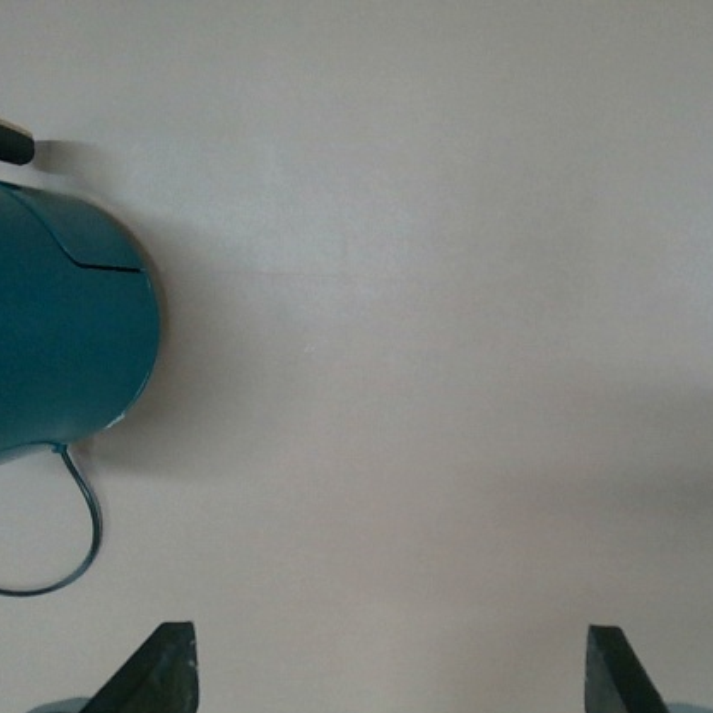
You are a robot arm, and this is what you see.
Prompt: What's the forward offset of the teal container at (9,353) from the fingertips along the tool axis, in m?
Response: 0.265 m

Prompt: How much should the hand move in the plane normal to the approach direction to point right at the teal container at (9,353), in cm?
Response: left: 26.2 cm, then up: 8.1 cm

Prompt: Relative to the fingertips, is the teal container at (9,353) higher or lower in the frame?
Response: higher

